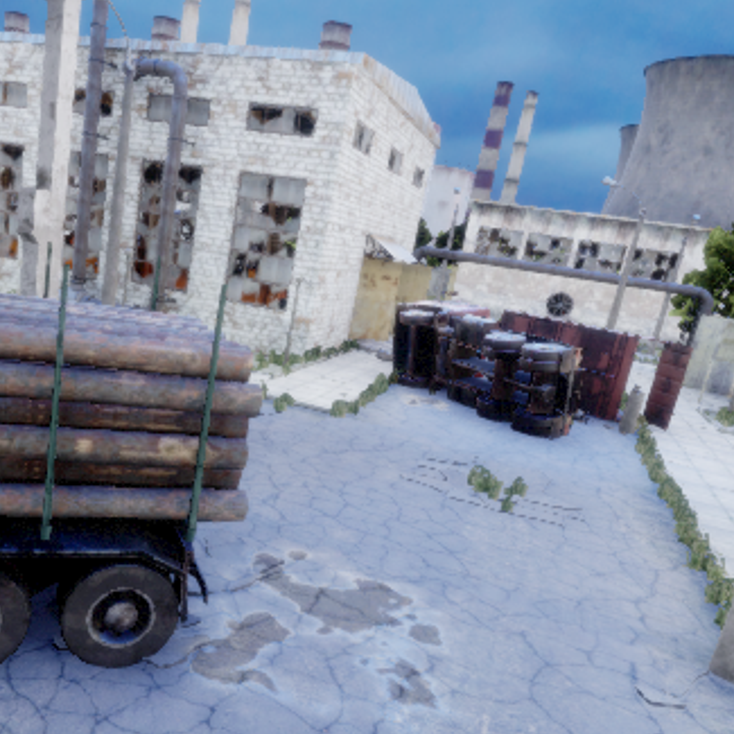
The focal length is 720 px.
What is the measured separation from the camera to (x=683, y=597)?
12.8m

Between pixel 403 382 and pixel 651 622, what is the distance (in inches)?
666

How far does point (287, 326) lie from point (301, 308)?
0.92 m

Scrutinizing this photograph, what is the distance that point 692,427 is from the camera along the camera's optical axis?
99.1 ft

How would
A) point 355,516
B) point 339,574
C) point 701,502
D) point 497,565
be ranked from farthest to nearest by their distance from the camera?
1. point 701,502
2. point 355,516
3. point 497,565
4. point 339,574

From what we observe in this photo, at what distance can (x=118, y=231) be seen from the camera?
21.1m

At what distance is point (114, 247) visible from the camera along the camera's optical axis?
21123 millimetres

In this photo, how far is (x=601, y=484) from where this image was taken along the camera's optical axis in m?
19.1

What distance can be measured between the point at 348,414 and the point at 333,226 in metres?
10.5

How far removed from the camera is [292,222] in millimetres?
71554

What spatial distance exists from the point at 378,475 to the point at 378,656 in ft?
24.5

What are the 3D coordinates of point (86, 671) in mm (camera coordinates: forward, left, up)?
(7052, 2985, -3253)

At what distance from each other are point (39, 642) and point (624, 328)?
63.7 meters

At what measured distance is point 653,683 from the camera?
9.68 metres

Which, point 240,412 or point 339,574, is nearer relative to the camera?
point 240,412

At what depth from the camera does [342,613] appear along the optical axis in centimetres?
960

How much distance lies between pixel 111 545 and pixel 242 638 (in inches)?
91.5

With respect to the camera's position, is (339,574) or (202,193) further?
(202,193)

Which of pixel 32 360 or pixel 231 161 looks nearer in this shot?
pixel 32 360

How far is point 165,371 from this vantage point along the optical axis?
260 inches

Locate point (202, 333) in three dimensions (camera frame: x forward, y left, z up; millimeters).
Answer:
(8013, 1894, 370)

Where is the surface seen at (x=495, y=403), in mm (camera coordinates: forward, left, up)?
(24437, -3929, -1272)

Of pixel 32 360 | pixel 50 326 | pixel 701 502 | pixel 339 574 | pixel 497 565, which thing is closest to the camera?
pixel 32 360
